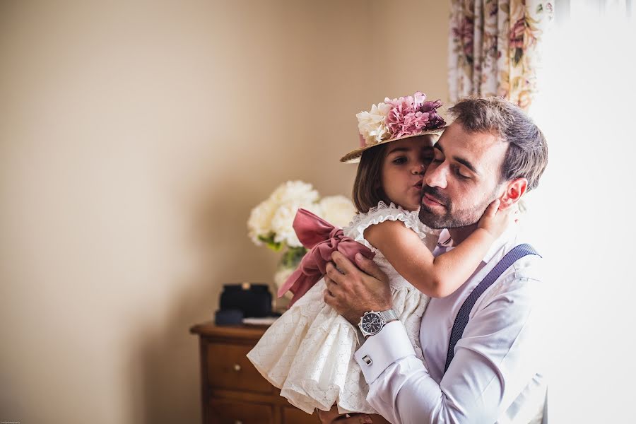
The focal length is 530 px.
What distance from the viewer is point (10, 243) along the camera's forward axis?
8.84 ft

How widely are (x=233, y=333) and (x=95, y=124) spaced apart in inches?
53.9

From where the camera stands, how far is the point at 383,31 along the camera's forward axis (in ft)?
11.6

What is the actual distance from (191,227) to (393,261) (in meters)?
1.96

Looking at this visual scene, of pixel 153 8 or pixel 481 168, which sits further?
pixel 153 8

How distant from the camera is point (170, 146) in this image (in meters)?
3.11

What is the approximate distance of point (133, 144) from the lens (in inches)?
118

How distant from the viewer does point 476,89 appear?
8.22 feet

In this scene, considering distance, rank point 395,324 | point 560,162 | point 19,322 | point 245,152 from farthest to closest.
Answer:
point 245,152 > point 19,322 > point 560,162 > point 395,324

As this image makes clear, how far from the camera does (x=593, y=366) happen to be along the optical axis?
1822 mm

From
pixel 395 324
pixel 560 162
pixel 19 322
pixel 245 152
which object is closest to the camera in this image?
pixel 395 324

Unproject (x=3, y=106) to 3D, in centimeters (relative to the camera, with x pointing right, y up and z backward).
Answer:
(-160, 54, -269)

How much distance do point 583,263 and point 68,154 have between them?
2.51 meters

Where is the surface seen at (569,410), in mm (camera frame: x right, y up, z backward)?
(908, -717, -1899)

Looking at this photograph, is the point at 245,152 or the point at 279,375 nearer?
the point at 279,375

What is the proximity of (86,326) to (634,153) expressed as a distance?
268 cm

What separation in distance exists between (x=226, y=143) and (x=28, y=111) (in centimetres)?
109

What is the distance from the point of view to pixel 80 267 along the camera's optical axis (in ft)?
9.30

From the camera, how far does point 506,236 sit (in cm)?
160

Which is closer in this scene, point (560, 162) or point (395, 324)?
point (395, 324)

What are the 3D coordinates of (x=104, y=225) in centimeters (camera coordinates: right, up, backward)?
(-117, -8, -290)

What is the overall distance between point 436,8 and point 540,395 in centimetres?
232

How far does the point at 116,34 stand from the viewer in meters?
2.95
